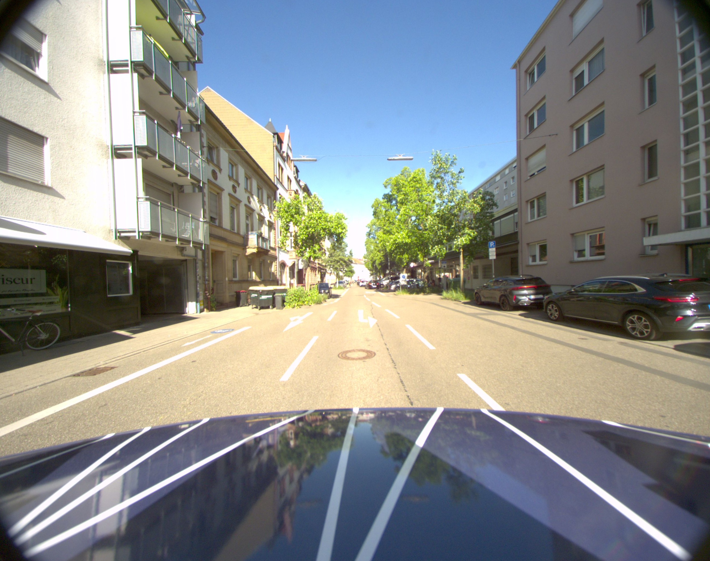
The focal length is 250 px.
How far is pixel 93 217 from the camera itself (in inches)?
308

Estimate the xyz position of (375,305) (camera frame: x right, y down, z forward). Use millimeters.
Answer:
(1230, 1406, 16245)

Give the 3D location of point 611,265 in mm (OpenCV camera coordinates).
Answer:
(11025, -772, 10760)

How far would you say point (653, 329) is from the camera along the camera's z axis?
560cm

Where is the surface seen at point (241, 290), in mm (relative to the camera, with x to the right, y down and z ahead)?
(-7985, 504, 17322)

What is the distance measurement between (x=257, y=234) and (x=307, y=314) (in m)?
11.0

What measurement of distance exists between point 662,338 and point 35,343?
14459 mm

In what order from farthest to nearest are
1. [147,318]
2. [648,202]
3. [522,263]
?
[522,263], [147,318], [648,202]

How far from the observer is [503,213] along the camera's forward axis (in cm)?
2204

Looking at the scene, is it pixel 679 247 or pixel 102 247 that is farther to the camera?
pixel 679 247

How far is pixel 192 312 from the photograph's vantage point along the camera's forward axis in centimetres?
1246

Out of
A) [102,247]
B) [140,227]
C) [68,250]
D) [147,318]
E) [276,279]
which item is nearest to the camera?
[68,250]

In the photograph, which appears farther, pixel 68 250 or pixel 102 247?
pixel 102 247

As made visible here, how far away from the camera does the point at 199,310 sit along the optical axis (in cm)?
1272

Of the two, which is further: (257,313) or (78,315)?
(257,313)

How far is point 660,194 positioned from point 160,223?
58.4ft

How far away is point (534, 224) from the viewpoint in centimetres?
1548

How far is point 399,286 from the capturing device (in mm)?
30030

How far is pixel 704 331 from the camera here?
5067 millimetres

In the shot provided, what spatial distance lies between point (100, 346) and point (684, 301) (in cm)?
1439

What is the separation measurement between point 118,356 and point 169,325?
410 centimetres

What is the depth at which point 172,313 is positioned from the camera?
12.4 meters

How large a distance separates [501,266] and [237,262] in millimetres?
24764
